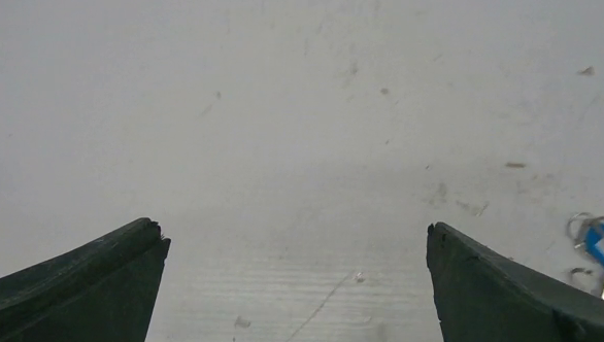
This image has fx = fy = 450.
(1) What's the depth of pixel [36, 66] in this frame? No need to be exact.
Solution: Around 13 in.
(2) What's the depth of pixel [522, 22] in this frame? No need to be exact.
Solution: Around 13 in.
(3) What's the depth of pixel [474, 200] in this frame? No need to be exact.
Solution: Around 11 in.
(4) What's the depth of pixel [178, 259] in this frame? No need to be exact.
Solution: Around 11 in.
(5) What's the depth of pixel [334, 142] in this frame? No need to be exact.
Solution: Around 12 in.
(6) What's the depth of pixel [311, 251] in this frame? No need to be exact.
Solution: Around 11 in.
